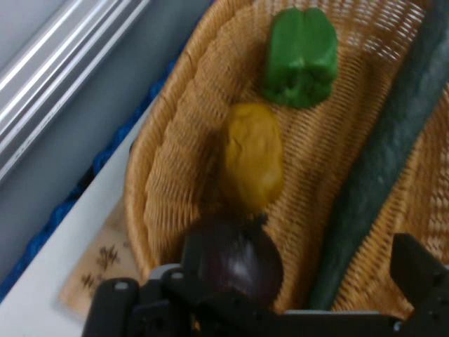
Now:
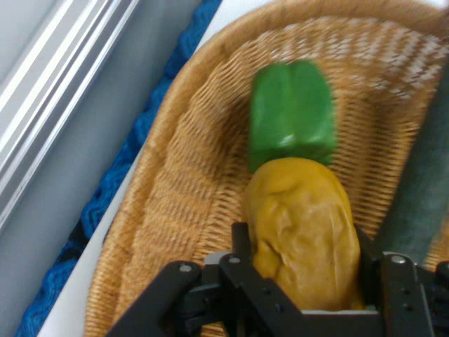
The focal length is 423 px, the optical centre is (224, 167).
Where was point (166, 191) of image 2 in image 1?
[193, 101]
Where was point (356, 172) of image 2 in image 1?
[350, 110]
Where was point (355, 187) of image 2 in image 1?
[348, 121]
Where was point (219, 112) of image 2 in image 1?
[239, 52]
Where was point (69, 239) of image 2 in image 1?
[77, 184]
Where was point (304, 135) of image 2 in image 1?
[311, 59]
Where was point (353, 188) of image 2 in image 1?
[347, 121]
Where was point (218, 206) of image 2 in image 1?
hidden
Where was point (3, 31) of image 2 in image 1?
out of view
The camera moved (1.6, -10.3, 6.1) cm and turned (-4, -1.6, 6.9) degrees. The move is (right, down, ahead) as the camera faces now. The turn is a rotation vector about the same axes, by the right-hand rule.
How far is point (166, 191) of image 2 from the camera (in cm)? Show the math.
Match in image 1: (193, 101)
Lens distortion: small
With the camera's turn undone = (193, 101) rotated by (4, 1.6, -6.9) degrees = (195, 74)
Parallax in y = 74 - 191 = -117 px
Pixels from centre = 74 - 167 = -93 px
Depth = (focal length × move down - pixels from centre × move ahead) / parallax = (423 × (-10.3) - (-93) × 6.1) / (-117) = (-4356.9 - (-567.3)) / (-117) = -3789.6 / (-117) = 32.4 cm
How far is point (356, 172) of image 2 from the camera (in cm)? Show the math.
Match in image 1: (350, 110)
Lens distortion: small
With the camera's turn undone = (350, 110) rotated by (4, 1.6, -6.9) degrees = (355, 63)
Parallax in y = 63 - 172 = -109 px
Pixels from centre = 63 - 167 = -104 px
Depth = (focal length × move down - pixels from centre × move ahead) / parallax = (423 × (-10.3) - (-104) × 6.1) / (-109) = (-4356.9 - (-634.4)) / (-109) = -3722.5 / (-109) = 34.2 cm
